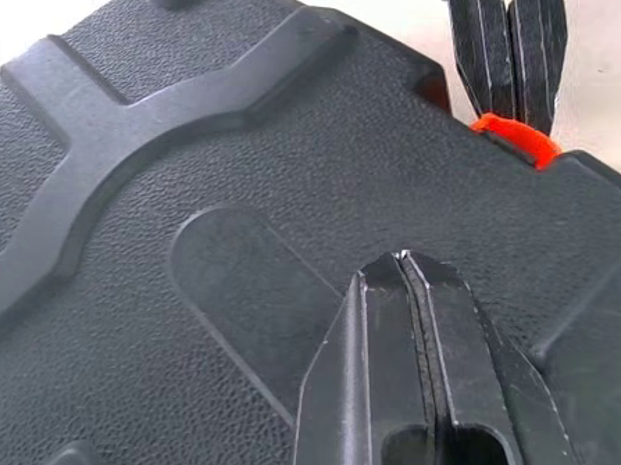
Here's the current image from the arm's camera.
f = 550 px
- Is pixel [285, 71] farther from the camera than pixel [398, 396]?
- Yes.
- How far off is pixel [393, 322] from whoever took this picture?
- 6.9 cm.
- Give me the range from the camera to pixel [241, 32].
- 15.3 cm.
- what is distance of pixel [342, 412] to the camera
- 6.0 cm.
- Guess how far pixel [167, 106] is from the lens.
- 14.2 cm.
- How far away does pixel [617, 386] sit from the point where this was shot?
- 8.8 cm.
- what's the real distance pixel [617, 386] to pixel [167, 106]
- 11.8 cm.
